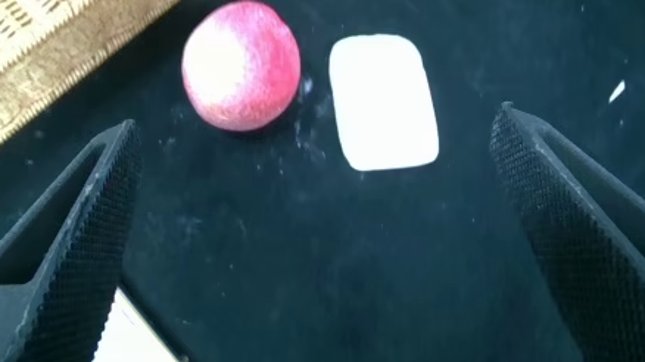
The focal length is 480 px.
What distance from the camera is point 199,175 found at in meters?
0.287

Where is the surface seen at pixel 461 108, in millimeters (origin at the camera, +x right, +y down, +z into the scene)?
(95, -51, 335)

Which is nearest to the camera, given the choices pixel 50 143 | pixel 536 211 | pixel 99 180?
pixel 99 180

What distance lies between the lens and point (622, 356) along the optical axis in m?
0.085

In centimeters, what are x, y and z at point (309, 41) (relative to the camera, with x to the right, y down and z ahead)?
(-0.9, -9.5, 31.9)

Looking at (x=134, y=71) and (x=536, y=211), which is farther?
(x=134, y=71)

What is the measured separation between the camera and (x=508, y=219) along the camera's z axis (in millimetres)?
328

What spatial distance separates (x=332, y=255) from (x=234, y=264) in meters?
0.059

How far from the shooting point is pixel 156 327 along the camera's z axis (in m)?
0.268

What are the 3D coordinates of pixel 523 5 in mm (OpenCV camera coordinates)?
(150, -132, 361)

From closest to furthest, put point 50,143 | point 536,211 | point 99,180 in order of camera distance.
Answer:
point 99,180 → point 536,211 → point 50,143

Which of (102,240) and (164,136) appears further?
(164,136)

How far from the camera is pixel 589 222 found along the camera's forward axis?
9.0cm

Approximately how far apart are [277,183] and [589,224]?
22.1 centimetres

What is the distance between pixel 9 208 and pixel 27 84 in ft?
0.243

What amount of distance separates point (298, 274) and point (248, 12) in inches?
6.07

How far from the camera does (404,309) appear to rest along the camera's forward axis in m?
0.301

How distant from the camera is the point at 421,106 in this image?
322 millimetres

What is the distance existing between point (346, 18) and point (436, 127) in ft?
0.319

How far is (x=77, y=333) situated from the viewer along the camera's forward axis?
0.079 m

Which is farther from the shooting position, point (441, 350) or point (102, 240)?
point (441, 350)

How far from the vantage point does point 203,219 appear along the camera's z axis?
28.4 cm
